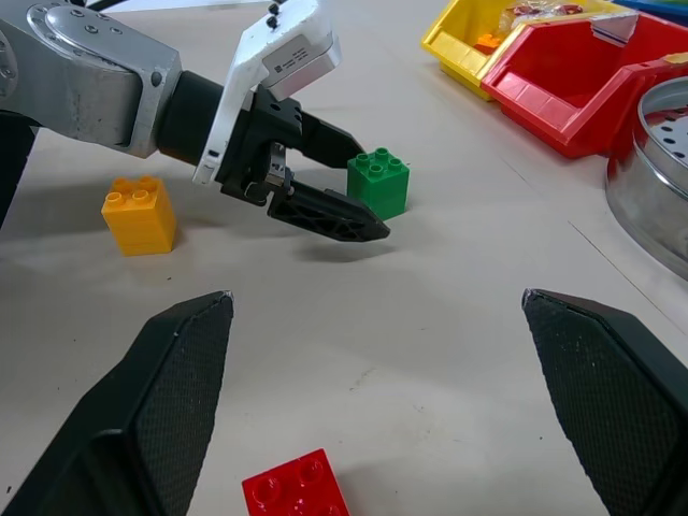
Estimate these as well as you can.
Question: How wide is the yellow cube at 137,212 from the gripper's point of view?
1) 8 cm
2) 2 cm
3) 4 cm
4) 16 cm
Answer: 3

